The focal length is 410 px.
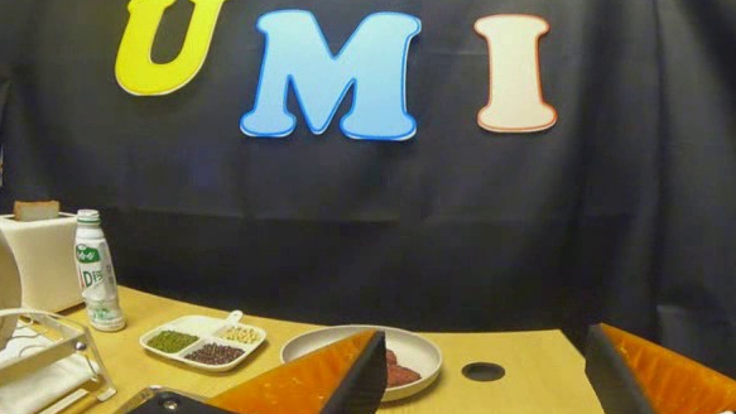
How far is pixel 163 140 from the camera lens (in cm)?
81.7

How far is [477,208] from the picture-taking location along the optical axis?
0.772 metres

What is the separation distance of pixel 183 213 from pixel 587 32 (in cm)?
97.6

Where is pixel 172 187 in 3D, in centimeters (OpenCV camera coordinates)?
(-42.4, -3.6, 81.3)

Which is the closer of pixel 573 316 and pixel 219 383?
pixel 219 383

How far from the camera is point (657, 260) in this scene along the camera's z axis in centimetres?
69.1

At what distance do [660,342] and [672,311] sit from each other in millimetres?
84

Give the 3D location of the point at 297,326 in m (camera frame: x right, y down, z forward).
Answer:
(-0.126, 0.221, 0.651)

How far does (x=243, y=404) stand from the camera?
0.339 feet

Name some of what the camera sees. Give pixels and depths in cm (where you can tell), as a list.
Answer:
- white wire dish rack (27, 357)
- small white spoon-like handle (234, 317): 63.5 cm
- white toaster (42, 258)
- shallow bowl (417, 357): 51.9 cm
- small bottle (97, 272)

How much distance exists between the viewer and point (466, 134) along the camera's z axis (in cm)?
77.4

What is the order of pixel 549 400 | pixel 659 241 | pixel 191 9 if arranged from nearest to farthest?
pixel 549 400
pixel 659 241
pixel 191 9

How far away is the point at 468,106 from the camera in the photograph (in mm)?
774

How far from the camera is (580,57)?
74.1 centimetres

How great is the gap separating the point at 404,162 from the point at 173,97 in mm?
540

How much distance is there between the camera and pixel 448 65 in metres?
0.778

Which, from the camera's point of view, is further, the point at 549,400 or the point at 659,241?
the point at 659,241

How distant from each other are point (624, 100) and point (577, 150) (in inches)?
7.03
